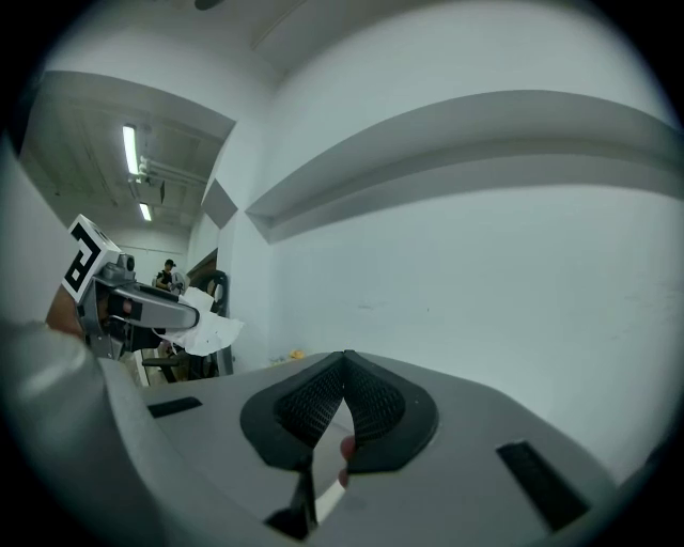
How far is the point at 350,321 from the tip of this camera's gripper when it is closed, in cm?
39.1

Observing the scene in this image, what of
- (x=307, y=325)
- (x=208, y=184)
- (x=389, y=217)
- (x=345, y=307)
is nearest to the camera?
(x=389, y=217)

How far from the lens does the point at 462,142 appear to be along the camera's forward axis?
0.989ft

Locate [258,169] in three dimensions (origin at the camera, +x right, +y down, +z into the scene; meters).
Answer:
(-0.422, -0.518, 0.666)

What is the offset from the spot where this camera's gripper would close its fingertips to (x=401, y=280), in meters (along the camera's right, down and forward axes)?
(0.157, -0.035, 0.297)

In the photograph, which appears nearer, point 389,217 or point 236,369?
point 389,217

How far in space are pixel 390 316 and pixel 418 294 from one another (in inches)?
3.72

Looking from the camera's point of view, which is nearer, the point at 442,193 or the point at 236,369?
the point at 442,193

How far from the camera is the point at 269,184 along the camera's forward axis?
55.4 cm

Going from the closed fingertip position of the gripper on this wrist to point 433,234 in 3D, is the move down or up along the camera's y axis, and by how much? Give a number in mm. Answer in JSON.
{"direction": "up", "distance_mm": 150}

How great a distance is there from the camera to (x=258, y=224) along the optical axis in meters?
0.764

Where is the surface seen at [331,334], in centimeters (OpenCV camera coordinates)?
(-3.9, 20.6, 52.2)

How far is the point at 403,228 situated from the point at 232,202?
31.01 inches

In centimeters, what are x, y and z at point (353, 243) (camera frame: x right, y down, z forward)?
(3.1, -9.6, 50.0)

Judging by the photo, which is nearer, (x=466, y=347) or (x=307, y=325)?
(x=466, y=347)

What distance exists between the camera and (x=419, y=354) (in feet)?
1.174

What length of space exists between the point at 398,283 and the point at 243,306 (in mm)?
687

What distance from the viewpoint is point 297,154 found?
46.3 centimetres

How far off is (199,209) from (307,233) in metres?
4.006

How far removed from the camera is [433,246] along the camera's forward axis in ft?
1.187

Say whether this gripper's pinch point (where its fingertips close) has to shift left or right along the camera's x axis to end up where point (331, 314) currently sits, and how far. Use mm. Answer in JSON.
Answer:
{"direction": "left", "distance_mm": 31}

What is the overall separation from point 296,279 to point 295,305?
4.16 inches

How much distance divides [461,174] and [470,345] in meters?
0.416

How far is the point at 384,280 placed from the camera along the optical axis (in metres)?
0.432

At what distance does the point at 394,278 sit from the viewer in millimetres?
415

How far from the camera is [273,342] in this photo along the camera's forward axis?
28.84 inches

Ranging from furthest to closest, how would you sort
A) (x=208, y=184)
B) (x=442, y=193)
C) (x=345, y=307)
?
1. (x=208, y=184)
2. (x=345, y=307)
3. (x=442, y=193)
